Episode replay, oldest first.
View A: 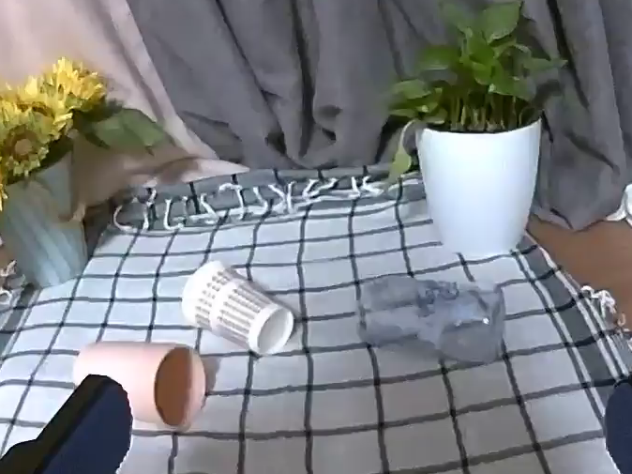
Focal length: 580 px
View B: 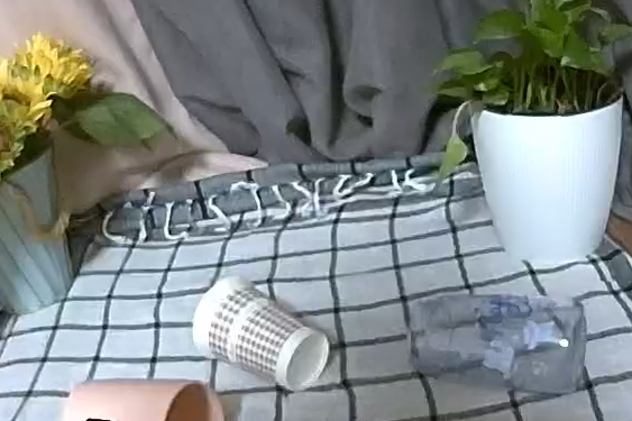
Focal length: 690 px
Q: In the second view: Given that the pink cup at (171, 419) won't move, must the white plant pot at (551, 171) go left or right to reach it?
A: Left.
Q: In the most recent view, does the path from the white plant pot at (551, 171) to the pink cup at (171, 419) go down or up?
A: Down.
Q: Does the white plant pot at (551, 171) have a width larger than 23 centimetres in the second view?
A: Nope.
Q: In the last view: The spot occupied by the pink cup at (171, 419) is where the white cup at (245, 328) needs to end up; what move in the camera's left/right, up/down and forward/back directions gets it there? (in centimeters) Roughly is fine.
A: Left 4 centimetres, down 6 centimetres and back 7 centimetres.
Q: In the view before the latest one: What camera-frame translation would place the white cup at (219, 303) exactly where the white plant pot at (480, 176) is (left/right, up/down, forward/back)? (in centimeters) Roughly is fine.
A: Right 26 centimetres, up 12 centimetres and forward 6 centimetres.
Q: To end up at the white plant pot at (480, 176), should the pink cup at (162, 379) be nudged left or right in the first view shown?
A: Right.
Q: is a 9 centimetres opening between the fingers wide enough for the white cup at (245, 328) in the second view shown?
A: Yep.
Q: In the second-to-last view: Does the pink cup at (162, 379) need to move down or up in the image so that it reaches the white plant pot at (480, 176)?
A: Up.
